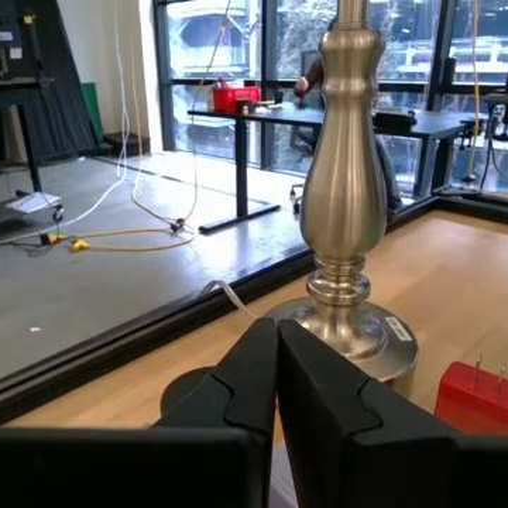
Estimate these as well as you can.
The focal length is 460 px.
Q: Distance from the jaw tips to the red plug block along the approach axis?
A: 123 mm.
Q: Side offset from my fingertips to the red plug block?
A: Right: 135 mm.
